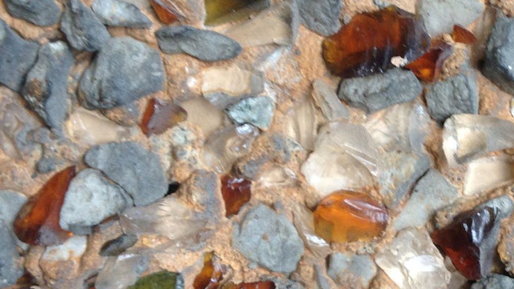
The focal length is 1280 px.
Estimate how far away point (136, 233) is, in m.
0.230
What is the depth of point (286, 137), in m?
0.238
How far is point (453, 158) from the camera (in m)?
0.245
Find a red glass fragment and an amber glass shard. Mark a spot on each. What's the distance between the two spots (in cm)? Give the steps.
Red glass fragment: at (45, 213), depth ≈ 22.3 cm
Amber glass shard: at (375, 42), depth ≈ 23.5 cm
Offset in the image plane ≈ 6.4 cm
Depth offset = 23.5 - 22.3 = 1.2 cm
Total distance = √(offset in the image plane² + depth offset²) = √(6.4² + 1.2²) = 6.5 cm
